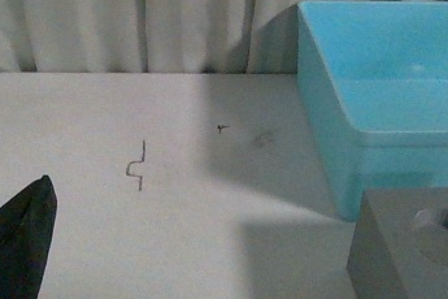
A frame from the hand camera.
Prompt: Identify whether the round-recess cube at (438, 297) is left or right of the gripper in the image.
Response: right

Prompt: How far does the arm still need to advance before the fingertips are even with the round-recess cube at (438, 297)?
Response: 0.107 m

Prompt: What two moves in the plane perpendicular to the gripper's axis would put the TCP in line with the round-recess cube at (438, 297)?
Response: right: 0.118 m, down: 0.178 m

